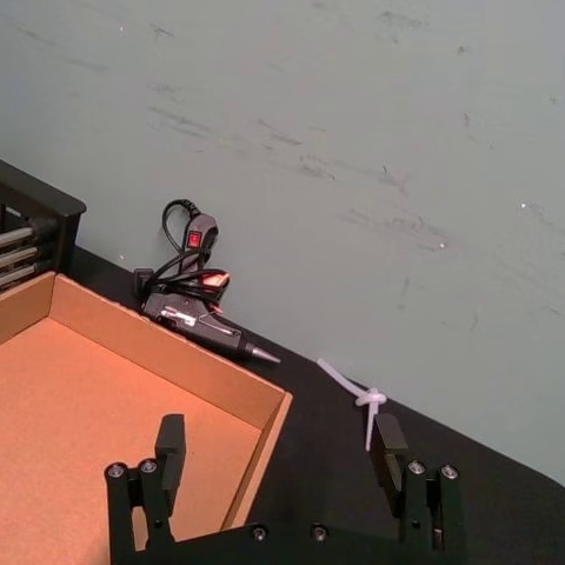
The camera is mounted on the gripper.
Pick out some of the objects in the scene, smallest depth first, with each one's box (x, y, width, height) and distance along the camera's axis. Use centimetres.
1. white cable tie: [317, 358, 70, 94]; 39.0 cm
2. black glue gun: [133, 199, 147, 164]; 39.1 cm

